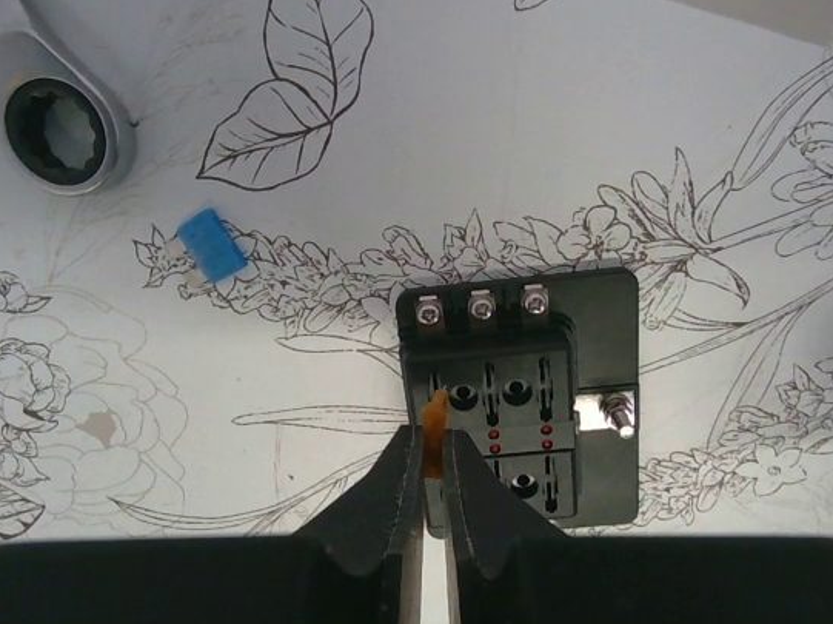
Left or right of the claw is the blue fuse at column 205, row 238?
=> left
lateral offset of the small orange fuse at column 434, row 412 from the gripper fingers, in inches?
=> 0.2 inches right
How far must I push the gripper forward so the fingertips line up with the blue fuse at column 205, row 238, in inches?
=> 2.3 inches
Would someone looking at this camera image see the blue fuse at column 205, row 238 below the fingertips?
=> no
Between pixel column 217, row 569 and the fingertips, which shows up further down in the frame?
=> pixel column 217, row 569
